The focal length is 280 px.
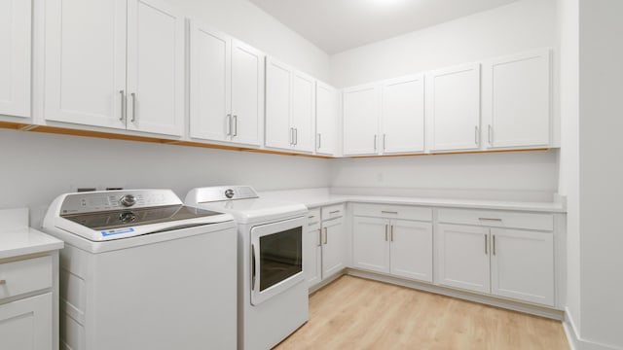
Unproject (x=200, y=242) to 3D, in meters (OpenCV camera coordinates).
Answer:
(-0.61, 0.37, 1.54)

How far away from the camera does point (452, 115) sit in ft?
9.86

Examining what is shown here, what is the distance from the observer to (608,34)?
1.77m

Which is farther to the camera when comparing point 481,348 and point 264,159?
point 264,159

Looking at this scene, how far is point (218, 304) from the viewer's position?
1631mm

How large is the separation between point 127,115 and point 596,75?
2.91 meters

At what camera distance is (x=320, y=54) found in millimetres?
4051

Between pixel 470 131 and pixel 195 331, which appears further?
pixel 470 131

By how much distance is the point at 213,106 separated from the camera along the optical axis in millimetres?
2121

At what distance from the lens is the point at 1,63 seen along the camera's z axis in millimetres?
1234

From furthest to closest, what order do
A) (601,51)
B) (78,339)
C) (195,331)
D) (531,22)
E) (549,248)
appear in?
1. (531,22)
2. (549,248)
3. (601,51)
4. (195,331)
5. (78,339)

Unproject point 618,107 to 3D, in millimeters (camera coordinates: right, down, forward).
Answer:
(1907, -420, 1756)

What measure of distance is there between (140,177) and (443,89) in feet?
9.77

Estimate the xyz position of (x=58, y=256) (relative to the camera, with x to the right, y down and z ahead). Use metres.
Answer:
(-1.14, 0.37, 1.28)

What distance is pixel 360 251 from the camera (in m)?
3.29

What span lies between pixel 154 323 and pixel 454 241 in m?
2.56

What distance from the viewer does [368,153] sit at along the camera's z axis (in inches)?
139

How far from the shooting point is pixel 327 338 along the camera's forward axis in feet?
6.84

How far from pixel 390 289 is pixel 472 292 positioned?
30.2 inches

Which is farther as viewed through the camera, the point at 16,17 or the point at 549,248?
the point at 549,248

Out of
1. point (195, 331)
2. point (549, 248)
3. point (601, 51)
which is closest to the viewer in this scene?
point (195, 331)

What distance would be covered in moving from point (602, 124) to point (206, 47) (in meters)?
2.69

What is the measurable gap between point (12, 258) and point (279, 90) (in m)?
2.21
